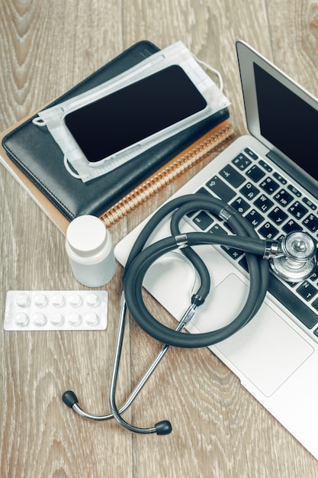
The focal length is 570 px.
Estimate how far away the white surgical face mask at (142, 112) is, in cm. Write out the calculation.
Opposite edges: (60, 149), (207, 74)
Physical span ≈ 24.1 cm
Span in pixels = √((207 - 60)² + (149 - 74)²) = 165 px
Distance = focal length × physical span / span in pixels = 570 × 24.1 / 165 = 83.3 cm
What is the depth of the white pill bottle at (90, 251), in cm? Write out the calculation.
Opposite edges: (82, 215), (98, 287)
Physical span ≈ 8.8 cm
Span in pixels = √((98 - 82)² + (287 - 215)²) = 74 px
Distance = focal length × physical span / span in pixels = 570 × 8.8 / 74 = 67.8 cm
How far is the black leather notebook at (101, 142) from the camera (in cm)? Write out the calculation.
Opposite edges: (35, 186), (198, 63)
Physical span ≈ 28.9 cm
Span in pixels = √((198 - 35)² + (186 - 63)²) = 204 px
Distance = focal length × physical span / span in pixels = 570 × 28.9 / 204 = 80.8 cm
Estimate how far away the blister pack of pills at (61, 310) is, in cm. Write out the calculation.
Opposite edges: (4, 310), (107, 310)
Physical span ≈ 13.8 cm
Span in pixels = 107 - 4 = 103 px
Distance = focal length × physical span / span in pixels = 570 × 13.8 / 103 = 76.4 cm
